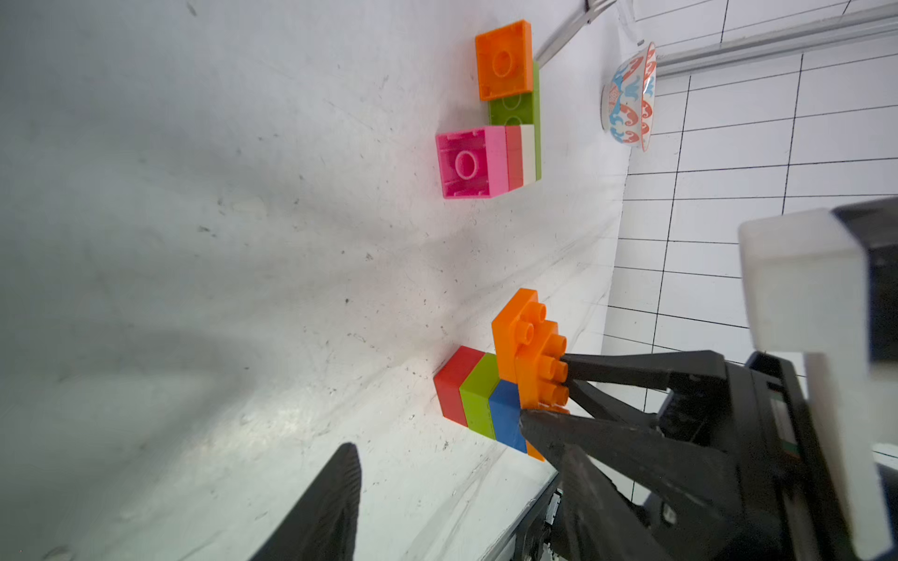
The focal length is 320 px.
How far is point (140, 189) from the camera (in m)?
0.078
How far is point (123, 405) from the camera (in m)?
0.080
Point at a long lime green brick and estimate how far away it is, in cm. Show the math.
Position in the image: (516, 110)
Edge pixels: (490, 122), (540, 120)
Apparent size = √((540 − 490)² + (122 − 120)²) = 50 px
True size ≈ 3.2 cm
Depth = focal length × true size / apparent size = 320 × 3.2 / 50 = 20.5 cm
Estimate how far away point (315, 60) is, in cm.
10.9
